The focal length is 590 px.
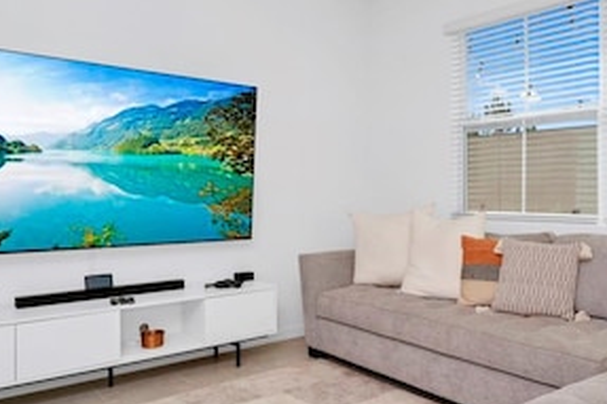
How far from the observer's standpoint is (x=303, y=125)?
447cm

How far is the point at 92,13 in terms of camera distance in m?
3.64

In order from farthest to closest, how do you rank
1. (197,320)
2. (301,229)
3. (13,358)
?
1. (301,229)
2. (197,320)
3. (13,358)

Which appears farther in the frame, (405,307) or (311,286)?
(311,286)

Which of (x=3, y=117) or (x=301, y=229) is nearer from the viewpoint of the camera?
(x=3, y=117)

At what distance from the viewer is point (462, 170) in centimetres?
400

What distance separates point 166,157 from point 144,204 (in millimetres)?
306

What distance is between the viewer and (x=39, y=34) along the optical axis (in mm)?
3493

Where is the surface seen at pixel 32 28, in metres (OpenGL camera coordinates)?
(-1.42, 0.94, -3.48)

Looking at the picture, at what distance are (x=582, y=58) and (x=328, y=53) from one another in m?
2.00

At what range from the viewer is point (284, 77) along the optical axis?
4.37m

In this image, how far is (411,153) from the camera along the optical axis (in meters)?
4.36

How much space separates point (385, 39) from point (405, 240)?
1782 mm

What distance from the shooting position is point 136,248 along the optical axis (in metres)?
3.77

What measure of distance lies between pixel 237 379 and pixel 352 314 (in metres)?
0.74

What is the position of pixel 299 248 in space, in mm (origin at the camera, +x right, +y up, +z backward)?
(4, -342, -4449)

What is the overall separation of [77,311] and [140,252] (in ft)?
2.12

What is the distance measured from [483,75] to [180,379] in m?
2.70

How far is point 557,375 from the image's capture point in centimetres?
224

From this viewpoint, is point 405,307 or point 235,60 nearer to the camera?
point 405,307

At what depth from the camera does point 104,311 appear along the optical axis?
3.25m

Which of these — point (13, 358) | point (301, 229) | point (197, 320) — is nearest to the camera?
point (13, 358)

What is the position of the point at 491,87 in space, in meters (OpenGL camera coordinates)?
(1.28, 0.77, -3.81)
